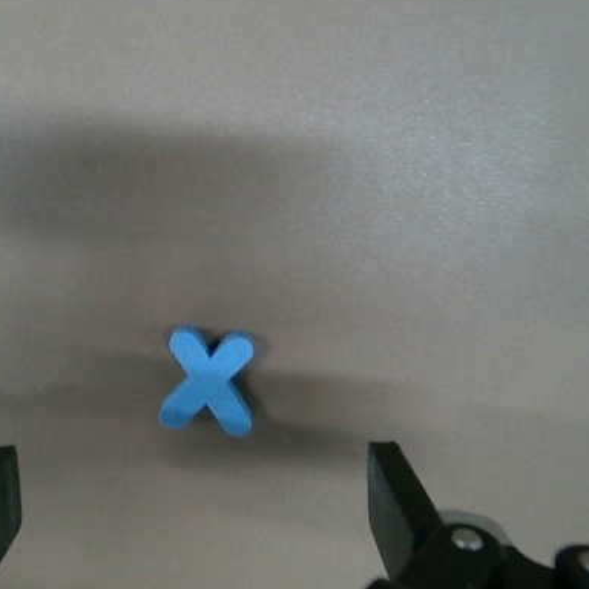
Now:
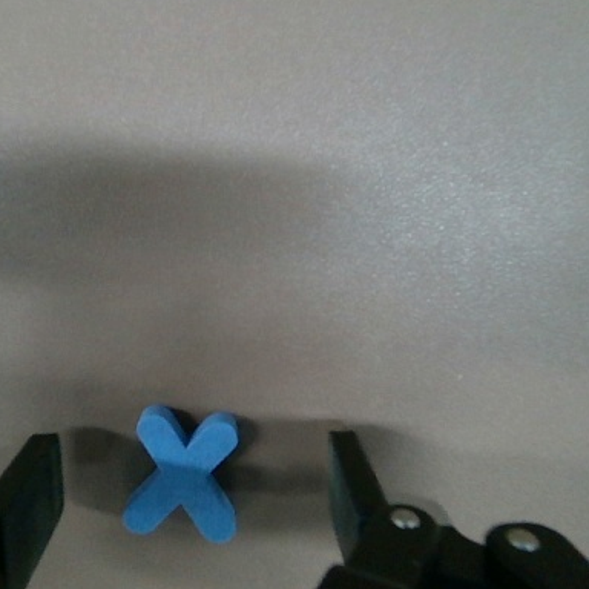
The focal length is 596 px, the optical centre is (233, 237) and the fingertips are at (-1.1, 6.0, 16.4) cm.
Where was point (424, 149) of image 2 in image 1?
[409, 107]
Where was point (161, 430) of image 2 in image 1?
[190, 344]
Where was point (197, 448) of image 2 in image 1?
[219, 359]
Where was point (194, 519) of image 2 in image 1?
[217, 416]
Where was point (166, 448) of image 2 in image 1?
[194, 359]
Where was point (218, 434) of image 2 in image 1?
[237, 348]
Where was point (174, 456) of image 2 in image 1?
[200, 365]
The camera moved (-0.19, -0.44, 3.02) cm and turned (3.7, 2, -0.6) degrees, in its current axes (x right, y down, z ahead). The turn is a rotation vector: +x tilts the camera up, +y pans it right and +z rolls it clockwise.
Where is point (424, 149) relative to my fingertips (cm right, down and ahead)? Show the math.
Same point in image 1: (409, 107)
Lens distortion: small
Without the rotation = (409, 107) rotated by (-3.7, -2, 0.6) degrees = (386, 150)
Disparity in x = 386 - 424 = -38 px
Pixels from centre = 386 - 233 = 153 px
Depth = (focal length * move right - pixels from centre * move ahead) / disparity = (596 * (-0.19) - 153 * 3.02) / (-38) = (-113.24 - 462.06) / (-38) = -575.3 / (-38) = 15.1 cm
Right of the camera = (x - centre x) * depth / focal length = (424 - 233) * 15.1 / 596 = 4.8 cm
Down from the camera = (y - centre y) * depth / focal length = (149 - 237) * 15.1 / 596 = -2.2 cm
From the fingertips = (right, down, depth) - fingertips = (4.8, -2.2, 15.1) - (-1.1, 6.0, 16.4) = (5.9, -8.2, -1.3) cm
Between the fingers? no
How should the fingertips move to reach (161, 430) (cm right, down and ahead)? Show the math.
Same point in image 1: (190, 344)
Lens distortion: small
Without the rotation = (190, 344) rotated by (-3.7, -2, 0.6) degrees = (167, 384)
Disparity in y = 384 - 430 = -46 px
Pixels from centre = 384 - 237 = 147 px
Depth = (focal length * move down - pixels from centre * move ahead) / disparity = (596 * (-0.44) - 147 * 3.02) / (-46) = (-262.24 - 443.94) / (-46) = -706.18 / (-46) = 15.4 cm
Right of the camera = (x - centre x) * depth / focal length = (161 - 233) * 15.4 / 596 = -1.9 cm
Down from the camera = (y - centre y) * depth / focal length = (430 - 237) * 15.4 / 596 = 5.0 cm
From the fingertips = (right, down, depth) - fingertips = (-1.9, 5.0, 15.4) - (-1.1, 6.0, 16.4) = (-0.8, -1.0, -1.0) cm
Between the fingers? maybe
